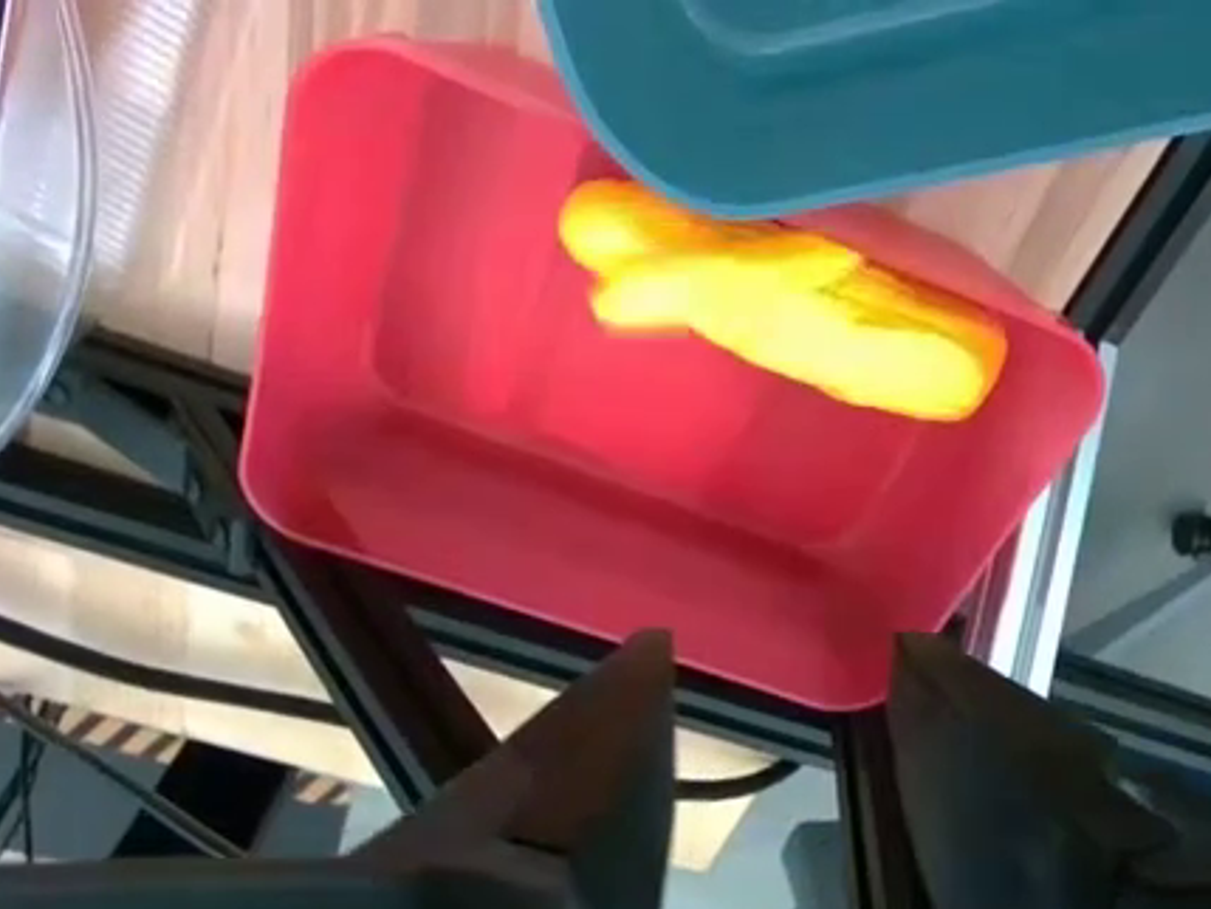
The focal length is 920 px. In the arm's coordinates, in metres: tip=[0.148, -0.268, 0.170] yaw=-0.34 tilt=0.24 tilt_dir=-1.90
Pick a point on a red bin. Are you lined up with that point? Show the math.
Red bin: at (630, 484)
Where the gripper would land: (738, 278)
Offset right in the picture ≈ -0.033 m
Offset up in the picture ≈ -0.089 m
Picture right, in the arm's axes = (cos(yaw), sin(yaw)) = (cos(-0.34), sin(-0.34)) = (0.943, -0.333)
Picture up, in the arm's axes = (-sin(yaw), cos(yaw)) = (0.333, 0.943)
Move = offset right × picture right + offset up × picture up = -0.033 × (0.943, -0.333) + (-0.089) × (0.333, 0.943) = (-0.061, -0.073) m
New position = tip + move = (0.148, -0.268) + (-0.061, -0.073) = (0.087, -0.341) m
Distance to move = √((-0.061)² + (-0.073)²) = 0.095 m
Lined up (within 0.02 m)? 0.095 ≥ 0.02, so no
